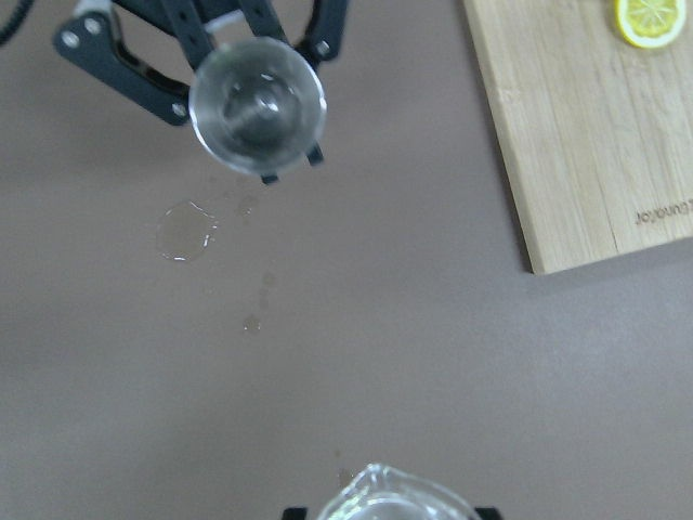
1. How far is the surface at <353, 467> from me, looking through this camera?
379 mm
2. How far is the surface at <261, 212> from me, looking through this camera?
383 mm
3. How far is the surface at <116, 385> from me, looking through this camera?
365 mm
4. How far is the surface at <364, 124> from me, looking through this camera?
395 mm
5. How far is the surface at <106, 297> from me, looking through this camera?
368 mm
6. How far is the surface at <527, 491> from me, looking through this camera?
392 mm
